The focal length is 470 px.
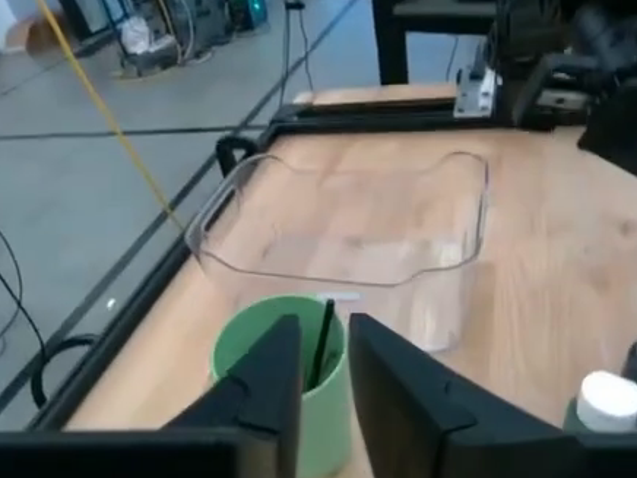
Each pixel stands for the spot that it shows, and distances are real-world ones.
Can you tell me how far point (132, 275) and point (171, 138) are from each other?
1.378m

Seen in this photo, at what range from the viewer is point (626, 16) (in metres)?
0.377

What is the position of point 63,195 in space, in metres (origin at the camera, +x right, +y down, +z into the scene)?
(-1.503, -0.260, 2.658)

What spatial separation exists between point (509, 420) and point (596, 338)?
404 mm

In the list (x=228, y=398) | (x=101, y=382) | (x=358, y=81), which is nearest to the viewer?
(x=228, y=398)

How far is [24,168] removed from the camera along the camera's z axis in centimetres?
307.4

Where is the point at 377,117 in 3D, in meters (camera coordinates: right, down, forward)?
(0.091, -0.192, 0.763)

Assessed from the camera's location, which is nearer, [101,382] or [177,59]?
[101,382]

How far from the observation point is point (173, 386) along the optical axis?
0.430 metres

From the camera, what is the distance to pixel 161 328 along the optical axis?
491 millimetres

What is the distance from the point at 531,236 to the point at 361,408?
473 mm

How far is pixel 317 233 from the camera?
580mm

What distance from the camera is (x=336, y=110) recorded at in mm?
818

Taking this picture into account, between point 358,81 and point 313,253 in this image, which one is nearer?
point 313,253

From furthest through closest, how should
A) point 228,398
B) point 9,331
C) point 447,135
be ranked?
1. point 9,331
2. point 447,135
3. point 228,398

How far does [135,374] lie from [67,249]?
205.3 cm

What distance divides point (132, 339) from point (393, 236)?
1.018 ft

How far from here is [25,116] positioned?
395.3 cm

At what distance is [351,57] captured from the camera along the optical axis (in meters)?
3.555

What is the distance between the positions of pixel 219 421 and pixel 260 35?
4.919 metres

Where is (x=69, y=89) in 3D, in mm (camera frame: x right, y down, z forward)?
(-2391, -1433, 4342)

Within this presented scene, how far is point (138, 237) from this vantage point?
2177 mm

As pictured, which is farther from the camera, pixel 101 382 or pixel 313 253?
pixel 313 253
